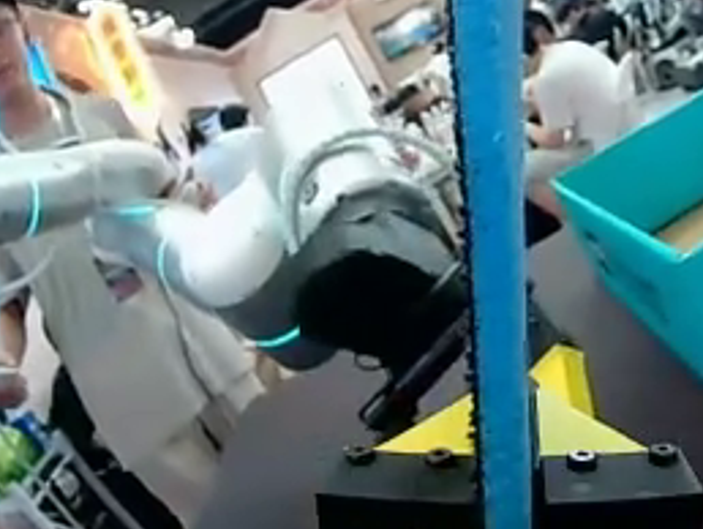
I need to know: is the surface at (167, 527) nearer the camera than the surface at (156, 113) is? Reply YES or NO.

YES

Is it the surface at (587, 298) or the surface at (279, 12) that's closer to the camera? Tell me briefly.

Should be the surface at (587, 298).

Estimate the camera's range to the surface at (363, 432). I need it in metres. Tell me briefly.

That's 0.705 m.

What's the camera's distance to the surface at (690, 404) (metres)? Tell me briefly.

Around 0.391 m.

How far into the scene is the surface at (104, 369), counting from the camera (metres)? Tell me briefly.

Looks like 1.092 m.

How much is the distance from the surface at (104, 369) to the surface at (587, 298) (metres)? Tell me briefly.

It's about 0.927 m.

